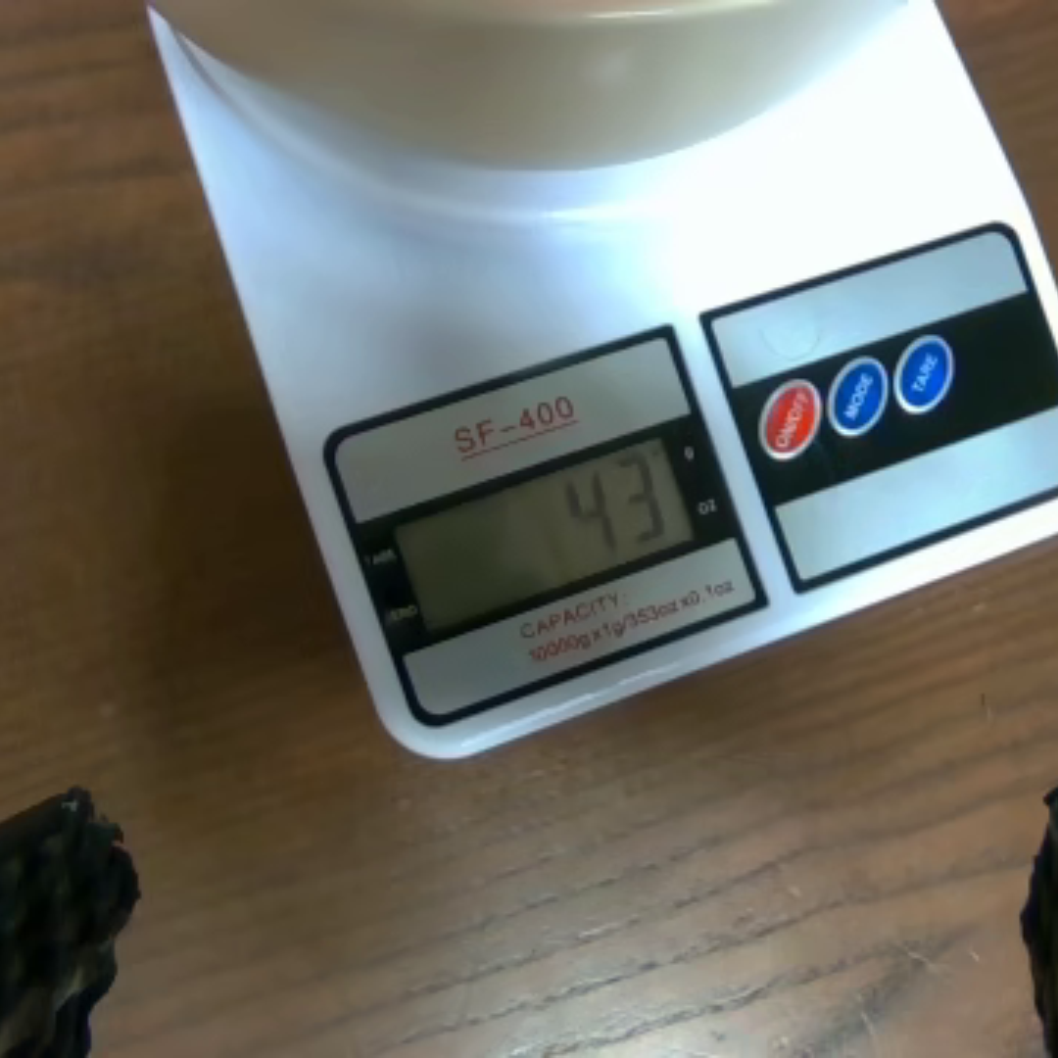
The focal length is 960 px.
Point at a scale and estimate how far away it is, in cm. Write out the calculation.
Position in the image: (521, 295)
Endpoints: (271, 398), (999, 155)
Size in pixels = sqrt((999 - 271)^2 + (398 - 155)^2) = 767 px
True size ≈ 14.6 cm
Distance from the camera = focal length * true size / size in pixels = 960 * 14.6 / 767 = 18.3 cm
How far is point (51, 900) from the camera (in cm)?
8.6
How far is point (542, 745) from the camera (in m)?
0.182
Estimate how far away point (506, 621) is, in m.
0.170
